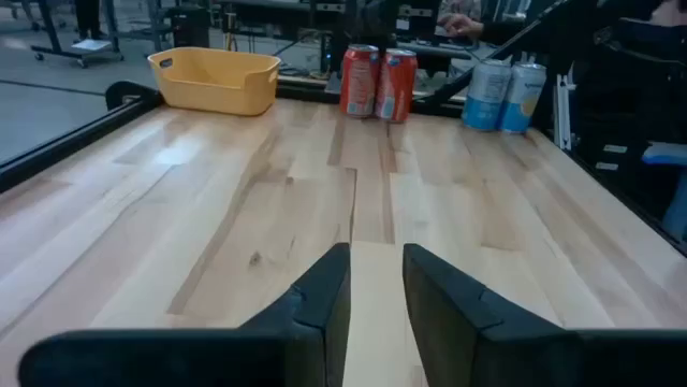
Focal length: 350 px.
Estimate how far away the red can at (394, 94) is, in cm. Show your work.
Physical span ≈ 12.2 cm
Opposite edges: (390, 119), (403, 49)
Span in the image = √((403 − 390)² + (119 − 49)²) = 71 px
Distance = focal length × physical span ÷ span in the image = 350 × 12.2 ÷ 71 = 60.1 cm
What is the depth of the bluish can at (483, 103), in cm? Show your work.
Physical span ≈ 12.1 cm
Opposite edges: (477, 128), (495, 60)
Span in the image = √((495 − 477)² + (128 − 60)²) = 70 px
Distance = focal length × physical span ÷ span in the image = 350 × 12.1 ÷ 70 = 60.5 cm
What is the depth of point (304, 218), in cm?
36.7
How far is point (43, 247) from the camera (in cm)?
29.3
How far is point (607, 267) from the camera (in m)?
0.345
